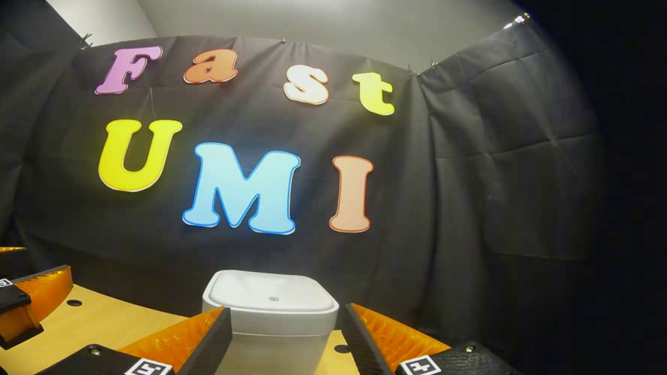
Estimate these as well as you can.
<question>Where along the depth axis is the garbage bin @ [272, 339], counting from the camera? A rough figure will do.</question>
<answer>The depth is 24 centimeters.</answer>
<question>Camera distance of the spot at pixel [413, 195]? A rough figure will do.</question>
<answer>It's about 92 centimeters away.</answer>
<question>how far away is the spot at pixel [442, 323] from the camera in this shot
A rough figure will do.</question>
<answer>Looks like 70 centimeters.</answer>
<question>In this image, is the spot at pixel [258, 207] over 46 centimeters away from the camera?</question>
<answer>yep</answer>
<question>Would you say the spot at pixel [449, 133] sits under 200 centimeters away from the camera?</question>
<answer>yep</answer>
